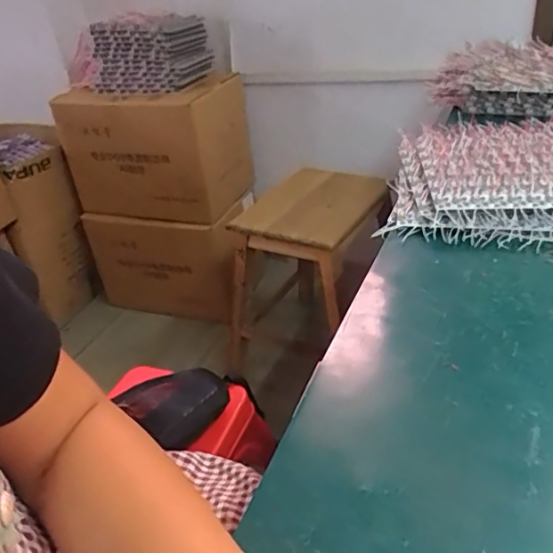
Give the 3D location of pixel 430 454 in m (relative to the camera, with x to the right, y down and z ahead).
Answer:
(0.114, 0.132, 0.394)

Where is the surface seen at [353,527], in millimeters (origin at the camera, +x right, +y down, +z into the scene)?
(51, 166, 351)

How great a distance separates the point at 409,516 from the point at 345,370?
144 millimetres

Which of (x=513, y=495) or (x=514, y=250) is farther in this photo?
(x=514, y=250)

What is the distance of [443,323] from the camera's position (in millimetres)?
522

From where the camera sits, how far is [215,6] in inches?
58.18

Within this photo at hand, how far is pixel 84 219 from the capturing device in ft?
5.28

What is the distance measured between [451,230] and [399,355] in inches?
9.27

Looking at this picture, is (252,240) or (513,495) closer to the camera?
(513,495)

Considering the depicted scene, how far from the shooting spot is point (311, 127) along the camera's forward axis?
1839mm

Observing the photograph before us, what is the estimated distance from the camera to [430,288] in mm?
567

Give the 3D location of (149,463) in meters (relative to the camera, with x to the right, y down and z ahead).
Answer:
(-0.077, 0.113, 0.321)

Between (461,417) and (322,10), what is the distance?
51.53 inches

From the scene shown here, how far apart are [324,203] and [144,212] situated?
53.7cm

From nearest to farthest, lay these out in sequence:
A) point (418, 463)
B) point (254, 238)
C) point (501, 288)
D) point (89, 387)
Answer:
1. point (89, 387)
2. point (418, 463)
3. point (501, 288)
4. point (254, 238)

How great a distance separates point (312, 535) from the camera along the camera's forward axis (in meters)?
0.35

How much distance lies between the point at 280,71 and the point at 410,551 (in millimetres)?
1403

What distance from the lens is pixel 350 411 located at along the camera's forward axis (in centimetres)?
43.7

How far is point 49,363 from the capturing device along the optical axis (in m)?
0.32

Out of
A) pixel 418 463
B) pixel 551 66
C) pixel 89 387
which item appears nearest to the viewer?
pixel 89 387

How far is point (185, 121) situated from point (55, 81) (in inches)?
19.75

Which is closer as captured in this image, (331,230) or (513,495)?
(513,495)

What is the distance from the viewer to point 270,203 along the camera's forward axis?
1498 millimetres
